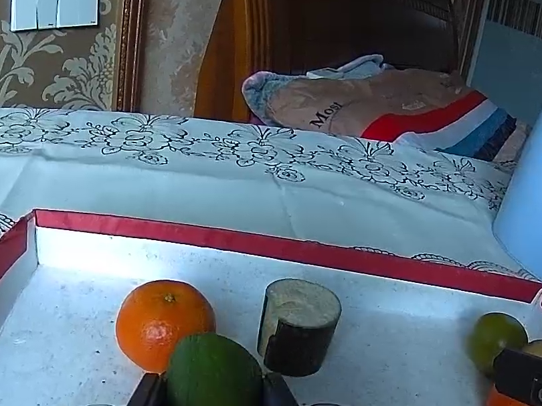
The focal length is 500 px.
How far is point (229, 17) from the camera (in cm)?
105.0
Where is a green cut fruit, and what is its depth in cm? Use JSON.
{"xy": [211, 374], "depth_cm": 14.1}
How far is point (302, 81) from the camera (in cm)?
109.8
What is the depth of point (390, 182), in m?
0.463
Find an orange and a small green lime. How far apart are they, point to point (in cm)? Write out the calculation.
Orange: pixel (158, 314), depth ~ 20.6 cm
Small green lime: pixel (497, 332), depth ~ 22.8 cm
Difference in the image plane ~ 17.0 cm
Depth difference = 22.8 - 20.6 = 2.2 cm
Straight-line distance = sqrt(difference in the image plane**2 + depth difference**2) = sqrt(17.0**2 + 2.2**2) = 17.1 cm
